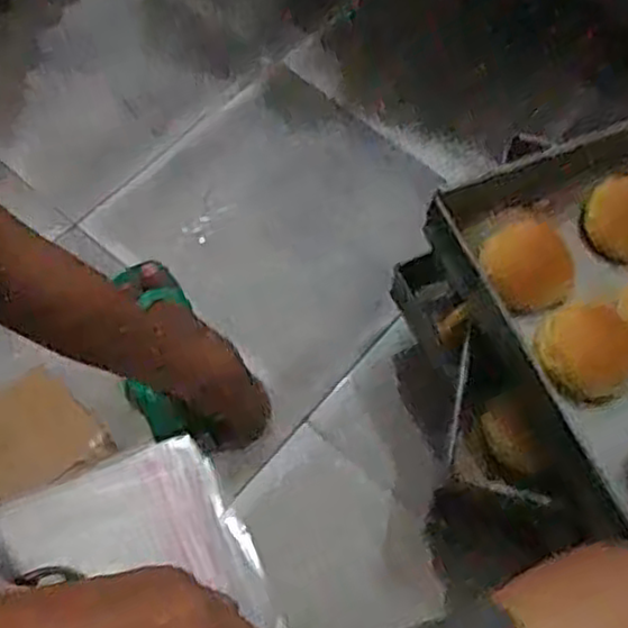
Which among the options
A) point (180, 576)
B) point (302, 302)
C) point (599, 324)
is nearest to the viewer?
point (180, 576)

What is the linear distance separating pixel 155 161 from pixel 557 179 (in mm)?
586

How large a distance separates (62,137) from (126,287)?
1.165ft

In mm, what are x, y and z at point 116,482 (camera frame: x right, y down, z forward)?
(-128, 109, 512)

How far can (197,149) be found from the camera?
45.29 inches

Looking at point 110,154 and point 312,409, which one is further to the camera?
point 110,154

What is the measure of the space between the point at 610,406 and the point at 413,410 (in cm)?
24.1

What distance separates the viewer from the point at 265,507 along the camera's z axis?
36.37 inches

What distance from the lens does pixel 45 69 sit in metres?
1.173

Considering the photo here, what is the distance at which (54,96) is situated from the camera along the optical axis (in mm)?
1183

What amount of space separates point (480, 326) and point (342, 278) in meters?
0.330

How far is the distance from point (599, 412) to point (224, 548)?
0.428 metres

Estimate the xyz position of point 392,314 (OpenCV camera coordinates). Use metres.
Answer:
(0.101, 0.000, 1.017)

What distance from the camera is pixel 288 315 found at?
3.588 feet

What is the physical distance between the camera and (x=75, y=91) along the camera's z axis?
1.186m

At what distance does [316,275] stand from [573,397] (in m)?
0.437

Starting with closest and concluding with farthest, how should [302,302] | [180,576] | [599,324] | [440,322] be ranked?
[180,576] < [599,324] < [440,322] < [302,302]

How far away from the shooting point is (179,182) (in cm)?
112.4

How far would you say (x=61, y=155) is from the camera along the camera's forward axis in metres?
1.180

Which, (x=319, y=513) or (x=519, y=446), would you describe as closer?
(x=519, y=446)

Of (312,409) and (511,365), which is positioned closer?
(511,365)

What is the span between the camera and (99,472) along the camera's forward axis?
0.515m

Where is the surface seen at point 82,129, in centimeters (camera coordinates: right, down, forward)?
(-34.8, -27.7, 119.0)
